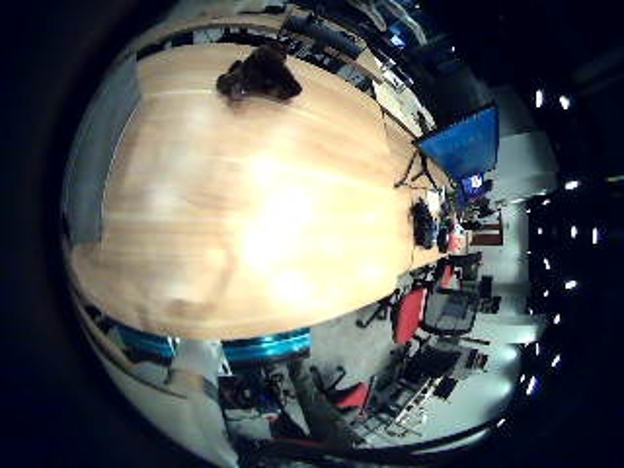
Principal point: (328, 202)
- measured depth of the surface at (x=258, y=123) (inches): 10.0
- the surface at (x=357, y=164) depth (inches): 15.3
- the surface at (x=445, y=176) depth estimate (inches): 44.0
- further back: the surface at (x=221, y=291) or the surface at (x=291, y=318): surface at (x=291, y=318)
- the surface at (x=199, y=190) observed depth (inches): 7.5
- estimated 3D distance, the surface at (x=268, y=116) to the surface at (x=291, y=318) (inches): 16.5
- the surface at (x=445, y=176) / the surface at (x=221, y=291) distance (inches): 66.0
